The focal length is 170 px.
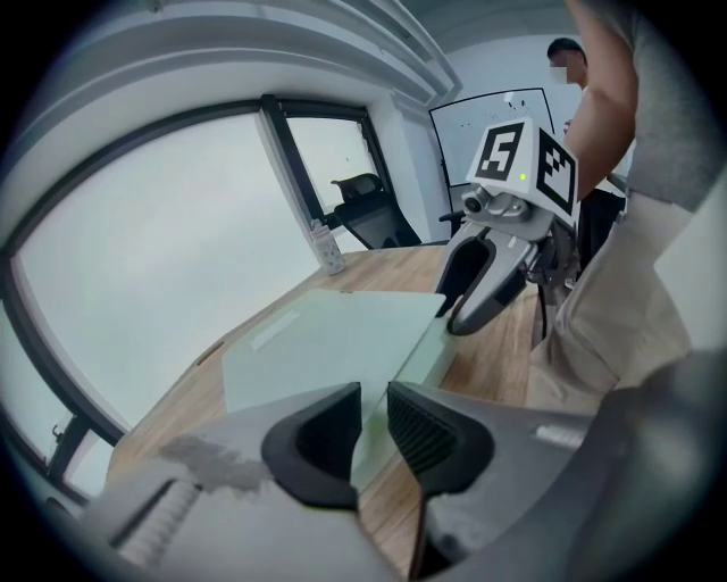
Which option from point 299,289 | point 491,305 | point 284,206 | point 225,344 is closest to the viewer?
point 491,305

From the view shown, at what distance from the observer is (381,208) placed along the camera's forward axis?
976mm

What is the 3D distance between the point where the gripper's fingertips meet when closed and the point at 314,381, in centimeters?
7.6

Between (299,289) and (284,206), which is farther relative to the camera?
(284,206)

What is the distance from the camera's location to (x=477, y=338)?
0.20m

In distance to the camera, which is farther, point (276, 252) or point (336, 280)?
point (276, 252)

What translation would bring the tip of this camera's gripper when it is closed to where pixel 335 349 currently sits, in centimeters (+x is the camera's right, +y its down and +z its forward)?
(-4.1, 0.4, 6.1)

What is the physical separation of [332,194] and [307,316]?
109.6cm

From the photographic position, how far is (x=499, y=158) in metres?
0.10

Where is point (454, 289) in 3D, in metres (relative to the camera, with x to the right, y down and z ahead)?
(0.097, -0.006, 0.179)

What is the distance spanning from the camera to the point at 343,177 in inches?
43.73

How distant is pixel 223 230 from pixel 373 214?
0.80 metres

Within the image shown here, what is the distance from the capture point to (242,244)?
0.75m

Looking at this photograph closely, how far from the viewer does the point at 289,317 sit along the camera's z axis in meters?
0.27

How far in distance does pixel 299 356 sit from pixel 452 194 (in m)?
2.22

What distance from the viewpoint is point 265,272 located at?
854 mm

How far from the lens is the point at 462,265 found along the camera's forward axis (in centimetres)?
17.3

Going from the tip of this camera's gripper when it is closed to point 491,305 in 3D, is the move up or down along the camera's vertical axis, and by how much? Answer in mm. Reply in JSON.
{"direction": "up", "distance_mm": 45}

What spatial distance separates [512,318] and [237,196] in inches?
44.93

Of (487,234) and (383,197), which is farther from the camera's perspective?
(383,197)

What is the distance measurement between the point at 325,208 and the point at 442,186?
1.45 meters

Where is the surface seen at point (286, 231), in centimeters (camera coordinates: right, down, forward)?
(-47.5, -37.2, 91.5)

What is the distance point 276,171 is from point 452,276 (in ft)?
3.68

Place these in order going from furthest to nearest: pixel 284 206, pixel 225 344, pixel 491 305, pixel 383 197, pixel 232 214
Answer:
pixel 383 197 → pixel 284 206 → pixel 232 214 → pixel 225 344 → pixel 491 305

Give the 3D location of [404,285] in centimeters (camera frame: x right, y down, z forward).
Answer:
(8.5, -2.0, 38.3)

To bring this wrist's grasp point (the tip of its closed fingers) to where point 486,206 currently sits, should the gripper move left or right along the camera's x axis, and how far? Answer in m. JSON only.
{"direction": "right", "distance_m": 0.102}

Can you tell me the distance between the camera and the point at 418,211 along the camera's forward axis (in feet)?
4.72
